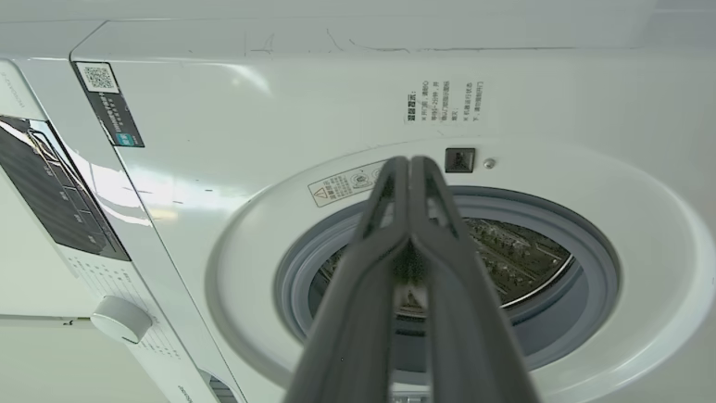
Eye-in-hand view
The distance between the lens and the machine at (406, 131) is 30.0 cm.
From the viewpoint of this photo, the surface at (652, 15) is 27.6 cm away.
From the viewpoint of this photo, the surface at (591, 261) is 41.2 cm away.
In camera coordinates, the surface at (158, 89) has a depth of 29.5 cm.
The Euclidean distance from the machine at (406, 131) to the surface at (158, 89) measures 15.8 cm.
The estimated distance from the surface at (351, 130) to the surface at (319, 163) is 3.8 cm.
Going straight from the surface at (652, 15) to the surface at (591, 261) covers 22.6 cm.
As far as I can tell, the surface at (351, 130) is 30.3 cm from the camera.
